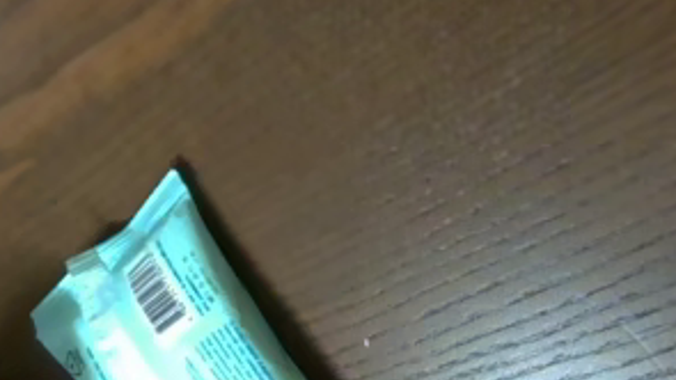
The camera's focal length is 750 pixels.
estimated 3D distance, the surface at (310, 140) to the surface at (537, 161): 63 mm
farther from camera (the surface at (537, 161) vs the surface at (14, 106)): the surface at (14, 106)
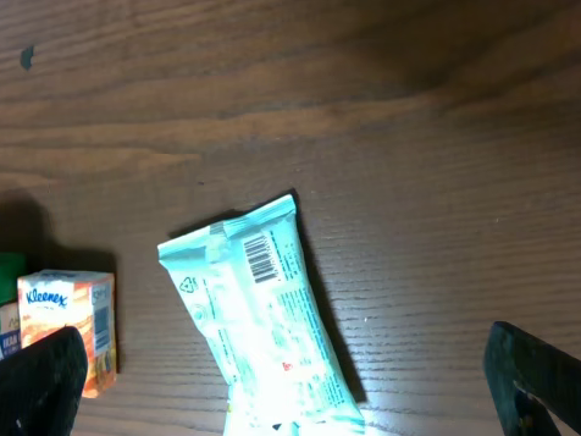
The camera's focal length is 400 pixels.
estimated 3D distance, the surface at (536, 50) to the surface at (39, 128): 290 mm
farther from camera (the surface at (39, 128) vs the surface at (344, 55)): the surface at (39, 128)
